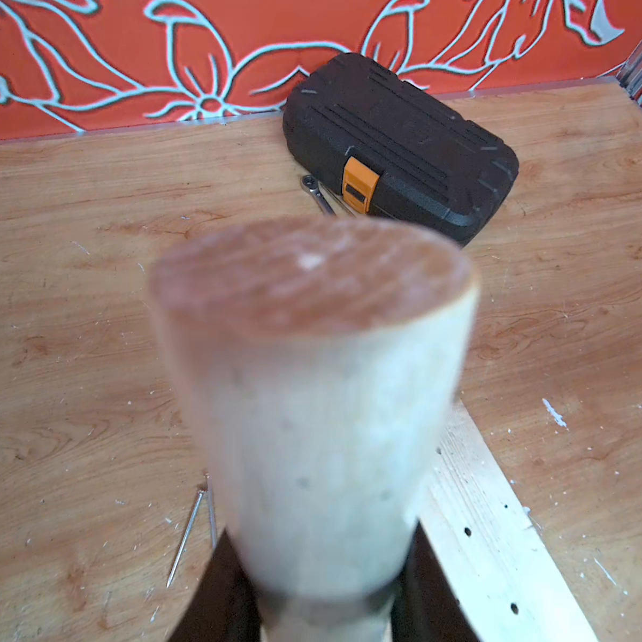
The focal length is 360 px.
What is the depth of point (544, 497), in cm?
30.1
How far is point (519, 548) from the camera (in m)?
0.274
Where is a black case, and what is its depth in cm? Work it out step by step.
Position in the image: (446, 168)
Edges: (293, 89), (494, 212)
Size in the image = sqrt((494 - 293)**2 + (212 - 89)**2) = 236 px
Real size ~ 24.3 cm
Depth = focal length * real size / size in the image = 360 * 24.3 / 236 = 37.1 cm
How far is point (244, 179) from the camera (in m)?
0.419
